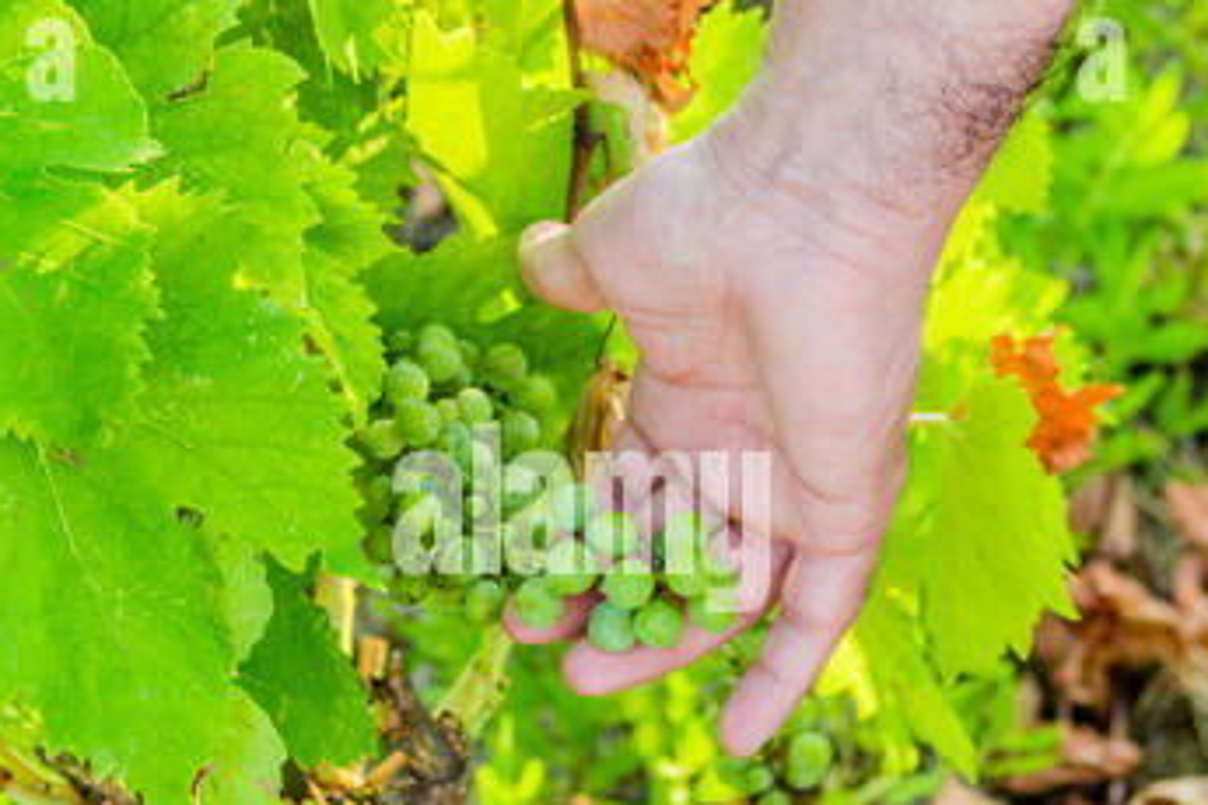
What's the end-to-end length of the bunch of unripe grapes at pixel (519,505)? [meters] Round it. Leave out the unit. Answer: 0.11
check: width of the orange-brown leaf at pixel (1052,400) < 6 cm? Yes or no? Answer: Yes
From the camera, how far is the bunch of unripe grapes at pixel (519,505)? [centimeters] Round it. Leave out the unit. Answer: 62
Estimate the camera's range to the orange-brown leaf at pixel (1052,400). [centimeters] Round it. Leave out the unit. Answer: 68
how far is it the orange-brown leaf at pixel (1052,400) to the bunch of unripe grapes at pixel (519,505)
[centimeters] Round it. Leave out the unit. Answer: 17
